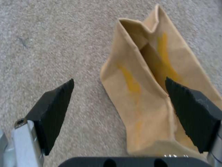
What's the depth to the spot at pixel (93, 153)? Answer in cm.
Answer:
16.4
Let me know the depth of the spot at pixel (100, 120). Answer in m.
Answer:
0.171
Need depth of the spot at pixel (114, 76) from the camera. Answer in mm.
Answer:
174
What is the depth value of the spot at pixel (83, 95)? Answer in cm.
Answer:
17.4
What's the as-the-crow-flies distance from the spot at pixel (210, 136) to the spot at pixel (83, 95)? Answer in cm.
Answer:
14.8
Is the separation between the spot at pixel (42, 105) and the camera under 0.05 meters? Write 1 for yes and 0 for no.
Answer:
0
